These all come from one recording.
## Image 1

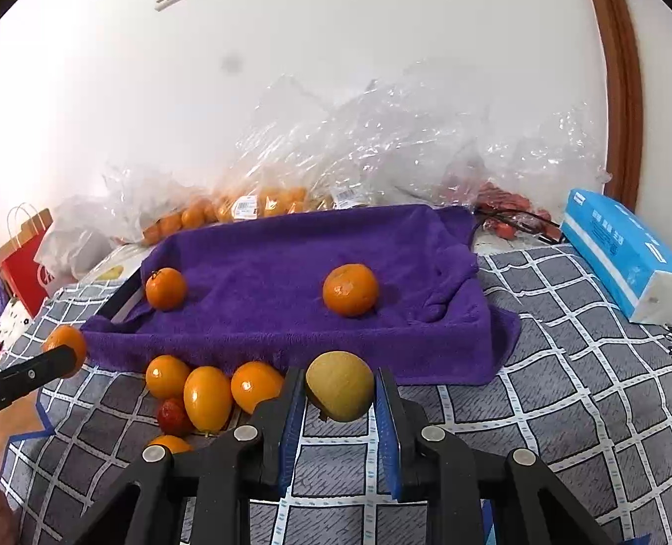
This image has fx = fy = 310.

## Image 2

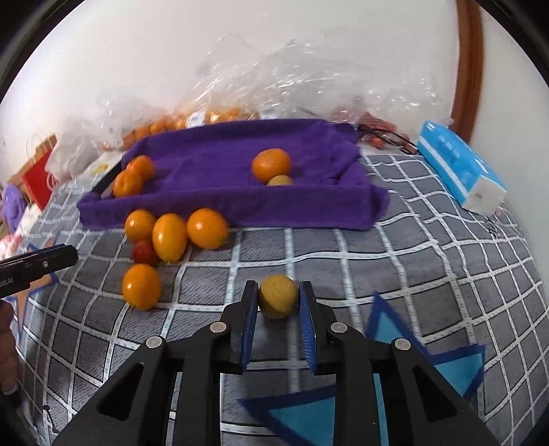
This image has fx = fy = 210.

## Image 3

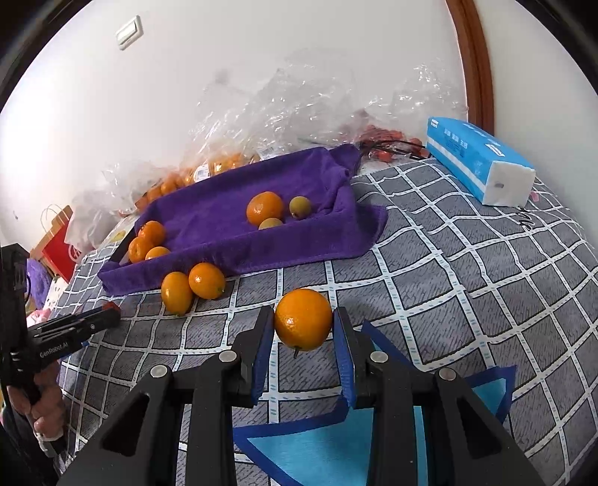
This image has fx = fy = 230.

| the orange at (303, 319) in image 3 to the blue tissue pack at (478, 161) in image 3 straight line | 0.233 metres. |
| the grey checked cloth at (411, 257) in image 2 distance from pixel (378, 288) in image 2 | 0.043 metres. |
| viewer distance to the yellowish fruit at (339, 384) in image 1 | 0.104 metres. |
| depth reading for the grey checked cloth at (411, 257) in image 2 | 0.146 metres. |
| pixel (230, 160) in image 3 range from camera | 0.421 metres. |
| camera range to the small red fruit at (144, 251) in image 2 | 0.147 metres. |
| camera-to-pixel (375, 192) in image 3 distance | 0.250 metres. |
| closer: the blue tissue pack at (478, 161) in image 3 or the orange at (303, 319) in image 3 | The orange. |
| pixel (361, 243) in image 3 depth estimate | 0.186 metres. |
